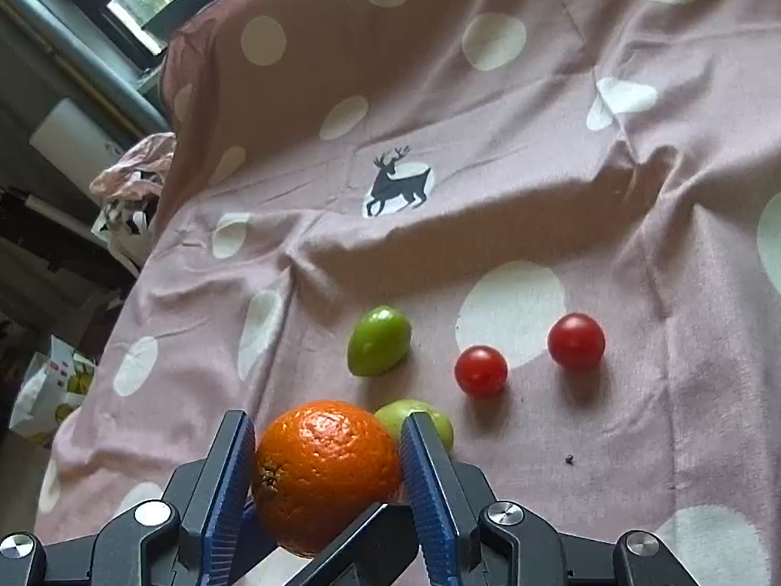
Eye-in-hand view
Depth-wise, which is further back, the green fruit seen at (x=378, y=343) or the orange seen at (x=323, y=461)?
the green fruit
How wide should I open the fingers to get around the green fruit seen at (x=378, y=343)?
4.6 cm
